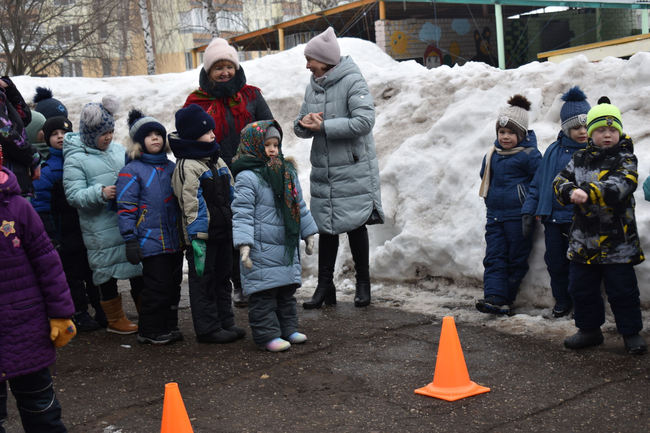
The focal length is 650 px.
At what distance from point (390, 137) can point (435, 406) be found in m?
5.32

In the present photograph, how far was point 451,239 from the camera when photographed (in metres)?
6.28

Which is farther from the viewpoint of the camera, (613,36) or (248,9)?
(248,9)

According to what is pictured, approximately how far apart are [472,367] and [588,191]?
1.40m

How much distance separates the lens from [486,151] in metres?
6.76

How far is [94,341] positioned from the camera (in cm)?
543

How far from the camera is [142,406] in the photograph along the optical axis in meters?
3.91

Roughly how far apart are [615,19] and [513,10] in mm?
3668

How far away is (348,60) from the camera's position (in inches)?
234

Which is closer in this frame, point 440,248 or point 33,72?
point 440,248

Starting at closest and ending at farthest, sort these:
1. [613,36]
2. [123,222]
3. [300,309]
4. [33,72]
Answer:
[123,222], [300,309], [613,36], [33,72]

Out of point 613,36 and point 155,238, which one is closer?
point 155,238

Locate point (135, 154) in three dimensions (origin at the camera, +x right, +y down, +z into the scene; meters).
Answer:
(-1.52, -0.50, 5.20)

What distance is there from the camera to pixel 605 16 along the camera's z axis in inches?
786

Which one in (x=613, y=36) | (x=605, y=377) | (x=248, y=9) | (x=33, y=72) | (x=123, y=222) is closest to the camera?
(x=605, y=377)

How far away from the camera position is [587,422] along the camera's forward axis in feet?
11.0

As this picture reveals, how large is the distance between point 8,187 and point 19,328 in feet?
2.13

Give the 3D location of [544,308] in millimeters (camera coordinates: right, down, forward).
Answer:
(1870, 780, 5516)

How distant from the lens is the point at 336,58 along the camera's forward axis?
5828mm

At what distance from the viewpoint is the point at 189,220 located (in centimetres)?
499

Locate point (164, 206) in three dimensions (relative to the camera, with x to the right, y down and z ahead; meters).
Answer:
(-1.29, -0.08, 5.20)

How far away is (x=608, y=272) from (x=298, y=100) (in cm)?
709

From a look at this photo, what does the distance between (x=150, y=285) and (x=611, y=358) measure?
3431 millimetres
